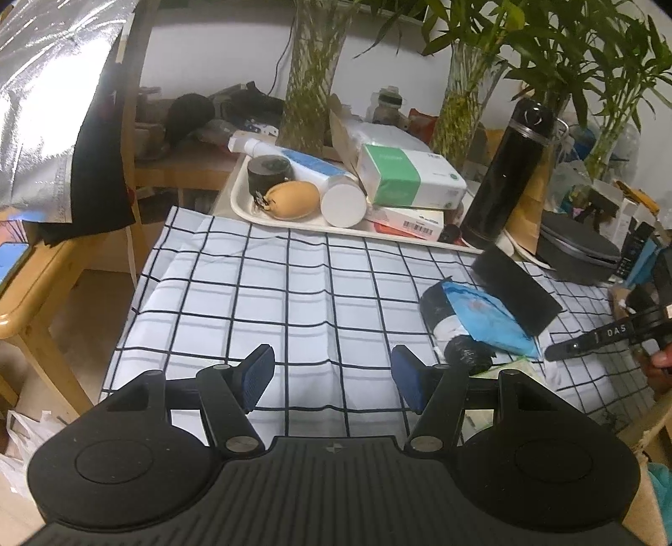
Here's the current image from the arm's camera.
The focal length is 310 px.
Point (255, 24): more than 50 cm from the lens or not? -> yes
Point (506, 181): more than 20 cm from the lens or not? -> yes
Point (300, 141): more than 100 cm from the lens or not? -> no
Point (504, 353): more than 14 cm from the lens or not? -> yes
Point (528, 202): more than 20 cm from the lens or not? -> yes
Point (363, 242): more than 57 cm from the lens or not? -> no
